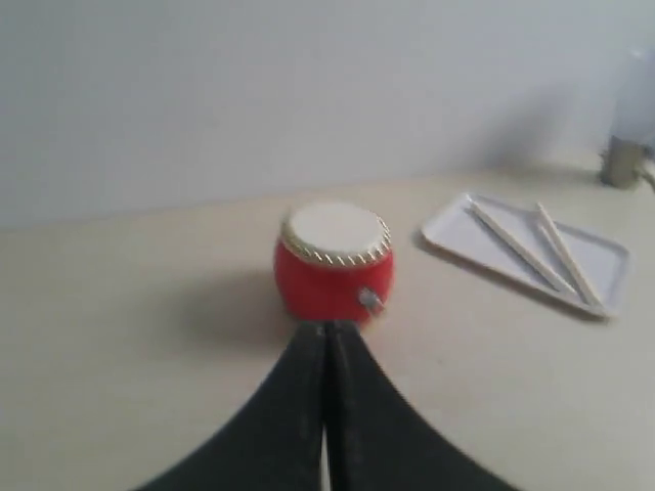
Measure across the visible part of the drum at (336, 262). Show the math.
Actual size ≈ 12.7 cm
Endpoints: (275, 258), (393, 266)
Size in pixels = √((393 - 275)² + (266 - 258)²) = 118 px
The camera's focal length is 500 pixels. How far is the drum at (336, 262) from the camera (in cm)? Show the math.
Distance from the camera = focal length × actual size / size in pixels = 500 × 12.7 / 118 = 53.8 cm
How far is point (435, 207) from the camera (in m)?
0.80
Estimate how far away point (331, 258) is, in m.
0.50
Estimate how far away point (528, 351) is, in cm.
54.9
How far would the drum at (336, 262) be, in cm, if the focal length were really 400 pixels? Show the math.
Distance from the camera = focal length × actual size / size in pixels = 400 × 12.7 / 118 = 43.1 cm
